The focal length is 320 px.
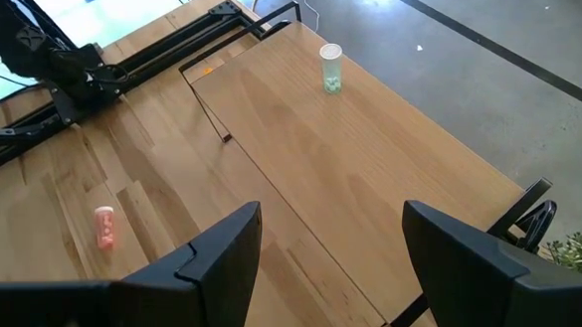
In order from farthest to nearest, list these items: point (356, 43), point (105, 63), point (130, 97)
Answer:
point (356, 43) > point (105, 63) > point (130, 97)

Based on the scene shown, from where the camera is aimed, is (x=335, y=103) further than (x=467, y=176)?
Yes

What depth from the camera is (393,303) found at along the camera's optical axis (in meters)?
0.294

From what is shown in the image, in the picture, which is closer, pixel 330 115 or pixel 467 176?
pixel 467 176

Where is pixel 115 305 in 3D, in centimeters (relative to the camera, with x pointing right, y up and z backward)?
(-2.0, -1.6, -3.8)

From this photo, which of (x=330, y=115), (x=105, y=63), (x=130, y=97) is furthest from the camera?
(x=105, y=63)

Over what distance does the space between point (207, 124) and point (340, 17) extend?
167.3cm

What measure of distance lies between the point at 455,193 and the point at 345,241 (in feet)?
0.418

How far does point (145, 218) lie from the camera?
547 millimetres

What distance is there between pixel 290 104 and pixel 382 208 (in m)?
0.182

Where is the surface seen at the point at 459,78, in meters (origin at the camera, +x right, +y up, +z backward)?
(0.872, 0.443, -1.624)

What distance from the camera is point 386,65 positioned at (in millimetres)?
1739

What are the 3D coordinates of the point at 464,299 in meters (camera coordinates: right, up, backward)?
(0.040, -0.031, -0.072)

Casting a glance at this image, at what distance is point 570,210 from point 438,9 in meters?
1.327

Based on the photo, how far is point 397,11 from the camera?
1942 mm

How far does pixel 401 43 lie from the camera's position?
180.4cm

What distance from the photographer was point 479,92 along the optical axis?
1.561 metres

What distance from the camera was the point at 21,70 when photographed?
1.835 feet

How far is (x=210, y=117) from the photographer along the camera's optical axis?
2.079ft

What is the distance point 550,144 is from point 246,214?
5.690 feet

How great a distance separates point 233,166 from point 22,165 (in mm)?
421

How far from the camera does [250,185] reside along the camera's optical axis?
21.60 inches

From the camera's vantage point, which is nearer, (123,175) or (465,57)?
(123,175)
